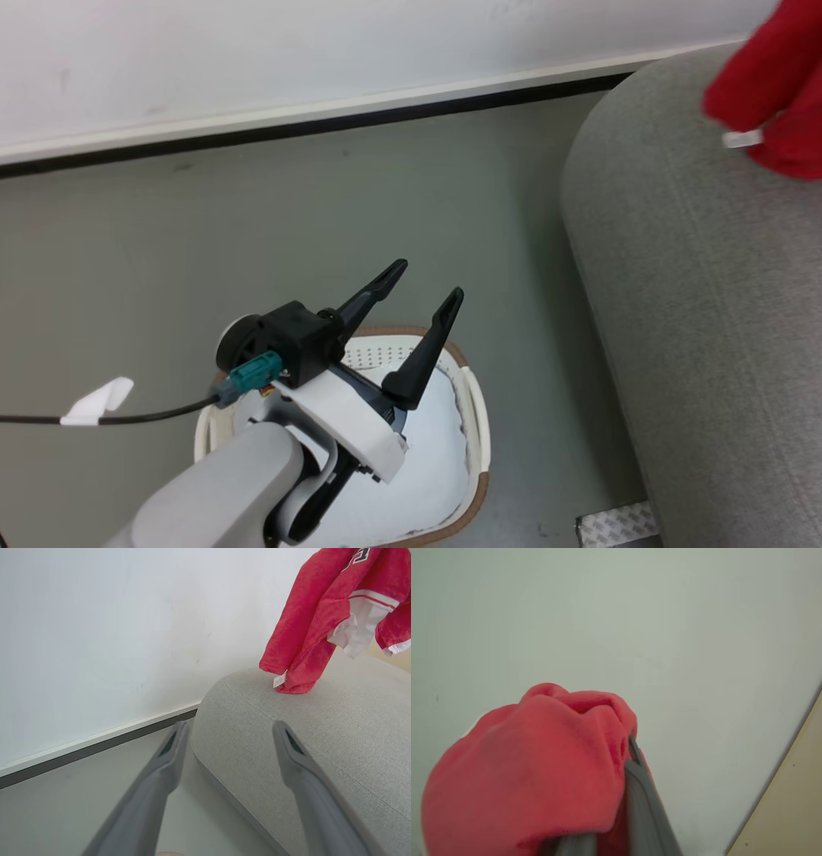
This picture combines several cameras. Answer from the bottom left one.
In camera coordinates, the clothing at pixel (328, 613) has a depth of 306 mm.
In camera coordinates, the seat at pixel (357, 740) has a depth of 354 mm.
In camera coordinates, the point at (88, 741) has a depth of 597 mm.
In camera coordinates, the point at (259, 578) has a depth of 699 mm.
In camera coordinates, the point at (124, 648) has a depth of 535 mm.
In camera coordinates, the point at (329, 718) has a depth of 393 mm.
